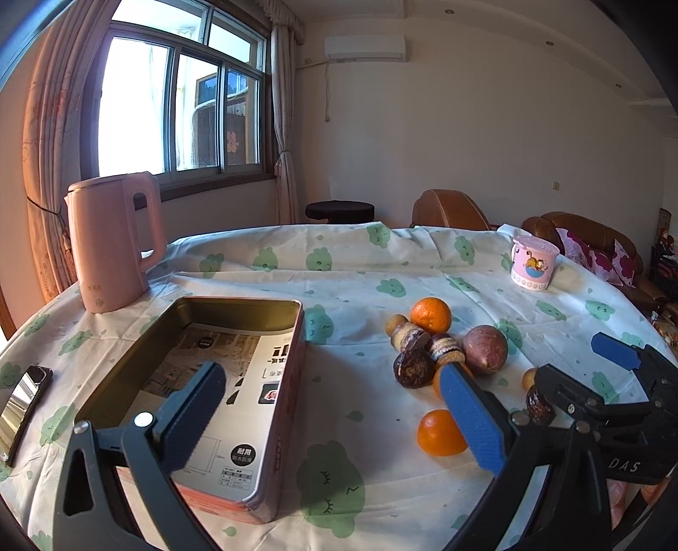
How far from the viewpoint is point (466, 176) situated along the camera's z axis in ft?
6.83

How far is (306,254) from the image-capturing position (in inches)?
17.06

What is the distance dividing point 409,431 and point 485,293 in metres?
0.30

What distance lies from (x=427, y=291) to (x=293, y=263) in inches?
8.69

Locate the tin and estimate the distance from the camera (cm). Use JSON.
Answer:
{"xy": [288, 407], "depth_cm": 16.6}

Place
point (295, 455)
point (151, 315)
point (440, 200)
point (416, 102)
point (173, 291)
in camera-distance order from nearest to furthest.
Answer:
point (295, 455) → point (151, 315) → point (173, 291) → point (440, 200) → point (416, 102)

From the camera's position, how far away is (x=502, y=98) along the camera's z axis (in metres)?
1.59

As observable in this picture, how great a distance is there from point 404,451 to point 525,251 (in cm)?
41.0

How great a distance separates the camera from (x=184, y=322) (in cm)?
26.8

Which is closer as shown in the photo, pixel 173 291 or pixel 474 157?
pixel 173 291

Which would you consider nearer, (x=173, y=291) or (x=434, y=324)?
(x=434, y=324)

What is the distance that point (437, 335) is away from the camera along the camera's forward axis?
8.96 inches

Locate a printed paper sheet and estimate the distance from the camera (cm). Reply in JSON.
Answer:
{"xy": [237, 382], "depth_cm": 21.1}

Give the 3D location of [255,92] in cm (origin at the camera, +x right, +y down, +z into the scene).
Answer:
(-67.4, -175.7, 173.8)

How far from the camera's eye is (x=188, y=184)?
1241mm

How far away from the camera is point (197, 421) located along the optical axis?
0.245ft

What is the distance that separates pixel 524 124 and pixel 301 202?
2.52 meters

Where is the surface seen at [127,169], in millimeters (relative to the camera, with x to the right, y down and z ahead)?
(-1019, -604, 888)

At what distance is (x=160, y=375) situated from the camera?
206 mm
